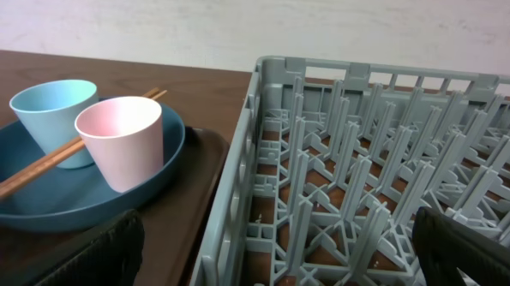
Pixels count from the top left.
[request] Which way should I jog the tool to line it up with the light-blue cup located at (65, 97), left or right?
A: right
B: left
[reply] B
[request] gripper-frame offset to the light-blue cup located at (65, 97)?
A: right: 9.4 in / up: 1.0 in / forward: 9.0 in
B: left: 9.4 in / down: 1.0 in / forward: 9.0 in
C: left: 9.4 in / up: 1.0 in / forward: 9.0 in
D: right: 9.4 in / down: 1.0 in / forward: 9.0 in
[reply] B
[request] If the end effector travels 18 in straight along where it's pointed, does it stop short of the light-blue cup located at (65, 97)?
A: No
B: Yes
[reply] A
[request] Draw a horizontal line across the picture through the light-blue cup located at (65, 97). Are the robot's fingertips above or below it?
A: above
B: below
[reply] B
